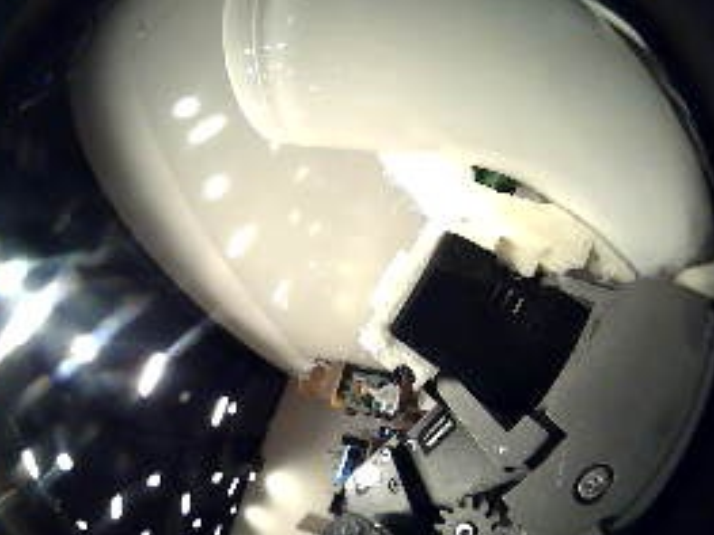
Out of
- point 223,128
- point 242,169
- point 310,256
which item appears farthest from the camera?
point 310,256

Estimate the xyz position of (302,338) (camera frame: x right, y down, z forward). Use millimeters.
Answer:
(-589, 769, 2122)

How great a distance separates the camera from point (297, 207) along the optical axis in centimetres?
84.6

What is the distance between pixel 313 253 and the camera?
1.040 metres

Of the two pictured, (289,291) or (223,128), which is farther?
(289,291)

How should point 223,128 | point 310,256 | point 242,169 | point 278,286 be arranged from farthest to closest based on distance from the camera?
point 278,286, point 310,256, point 242,169, point 223,128

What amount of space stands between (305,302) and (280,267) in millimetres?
373

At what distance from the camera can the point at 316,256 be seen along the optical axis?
1.050m

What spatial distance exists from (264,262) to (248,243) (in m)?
0.162

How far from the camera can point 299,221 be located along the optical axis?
2.955ft

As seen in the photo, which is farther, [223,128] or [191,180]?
[191,180]

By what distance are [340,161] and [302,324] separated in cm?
152.8

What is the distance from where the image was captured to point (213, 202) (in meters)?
0.939

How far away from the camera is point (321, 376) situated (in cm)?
235.4

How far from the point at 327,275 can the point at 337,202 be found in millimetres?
482

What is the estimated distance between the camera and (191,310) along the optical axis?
9.775 feet

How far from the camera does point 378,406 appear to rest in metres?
1.534

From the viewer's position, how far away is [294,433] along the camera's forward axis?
4860 mm

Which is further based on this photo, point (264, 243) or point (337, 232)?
point (264, 243)

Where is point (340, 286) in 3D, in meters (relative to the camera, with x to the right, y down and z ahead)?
(-0.095, 0.111, 1.192)

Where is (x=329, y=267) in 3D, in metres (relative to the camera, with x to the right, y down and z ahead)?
(-0.144, 0.000, 1.087)

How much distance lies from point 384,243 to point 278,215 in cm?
50.1

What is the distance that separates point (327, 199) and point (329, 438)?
21.229 ft
